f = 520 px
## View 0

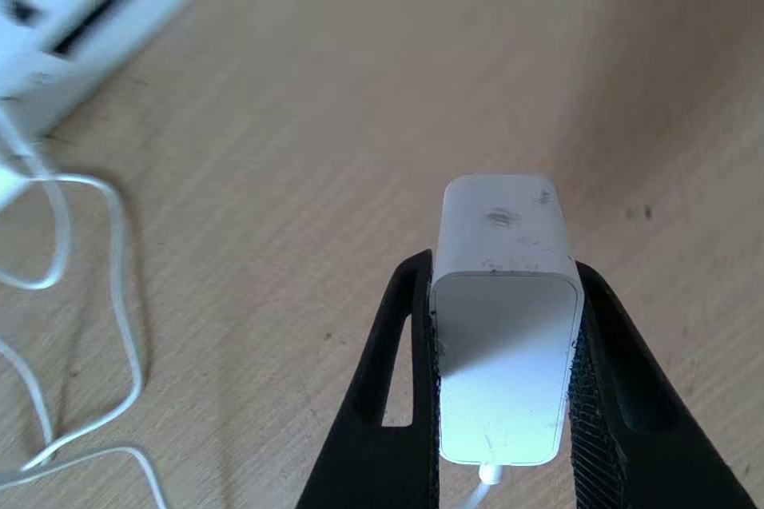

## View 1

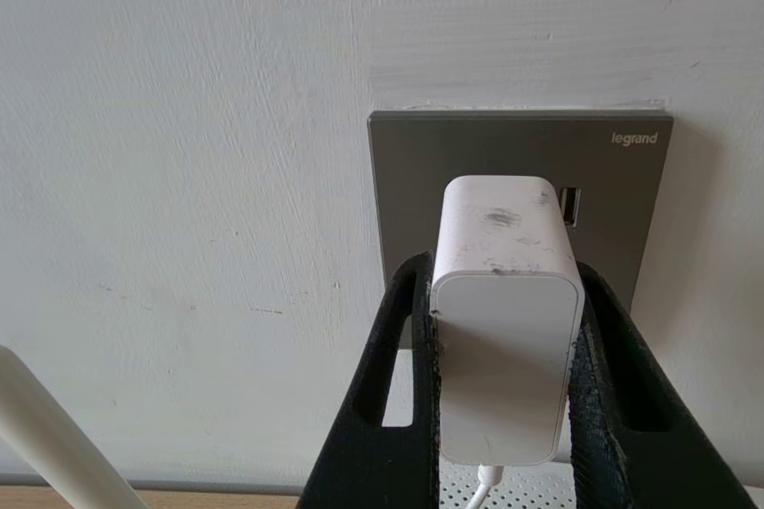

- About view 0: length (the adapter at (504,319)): 7.1 cm
